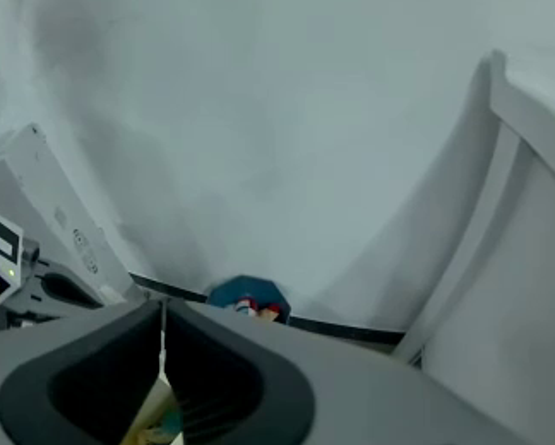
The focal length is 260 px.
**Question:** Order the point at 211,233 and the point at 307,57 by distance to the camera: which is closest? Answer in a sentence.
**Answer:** The nearer one is the point at 307,57.

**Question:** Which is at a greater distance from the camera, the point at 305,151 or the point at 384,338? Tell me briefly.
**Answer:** Probably the point at 384,338.

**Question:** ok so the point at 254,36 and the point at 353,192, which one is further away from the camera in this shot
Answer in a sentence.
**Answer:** The farther one is the point at 353,192.

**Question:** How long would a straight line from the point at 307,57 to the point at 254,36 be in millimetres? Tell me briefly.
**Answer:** Around 81 mm, point to point.

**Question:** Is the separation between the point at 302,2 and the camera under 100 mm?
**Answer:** No.

